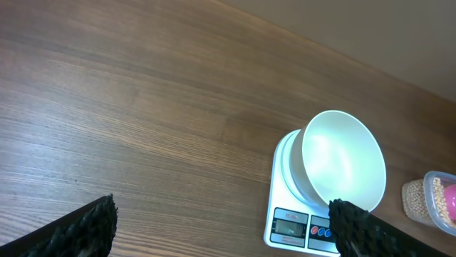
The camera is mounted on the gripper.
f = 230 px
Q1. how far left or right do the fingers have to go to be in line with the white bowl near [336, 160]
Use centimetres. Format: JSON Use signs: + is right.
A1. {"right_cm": 20.3}

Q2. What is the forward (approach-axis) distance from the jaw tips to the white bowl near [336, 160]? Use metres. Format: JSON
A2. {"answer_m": 0.291}

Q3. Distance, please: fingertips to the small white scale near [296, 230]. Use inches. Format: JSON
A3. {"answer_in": 13.5}

